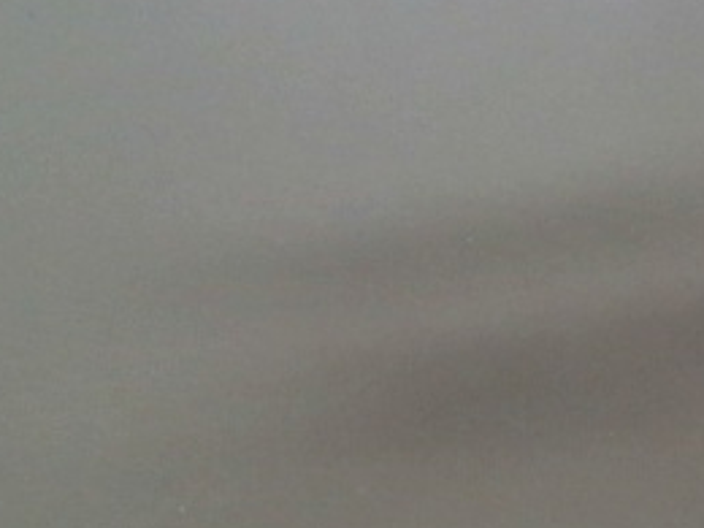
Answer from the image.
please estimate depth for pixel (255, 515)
25.0 inches
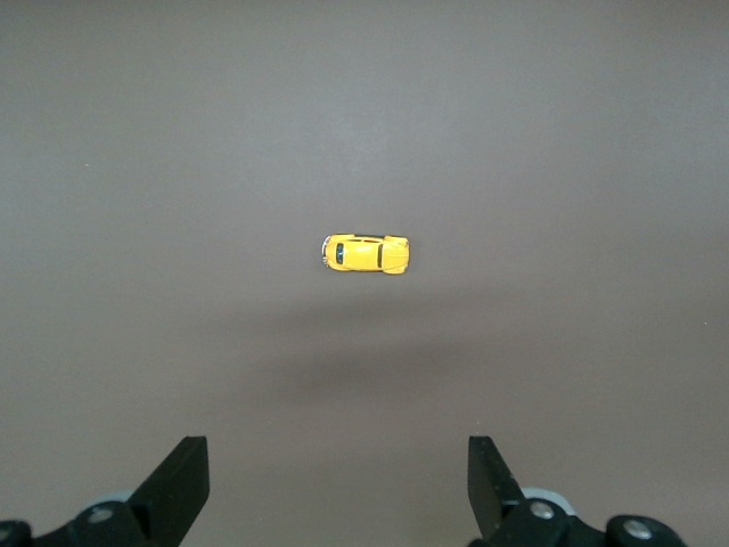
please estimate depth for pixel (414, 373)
23.8 inches
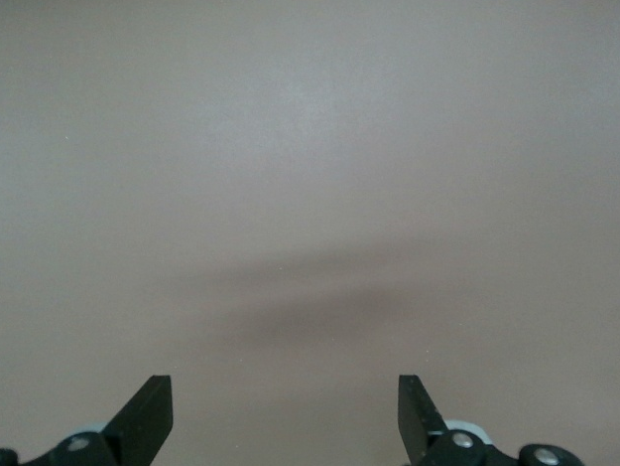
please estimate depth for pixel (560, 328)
23.3 inches
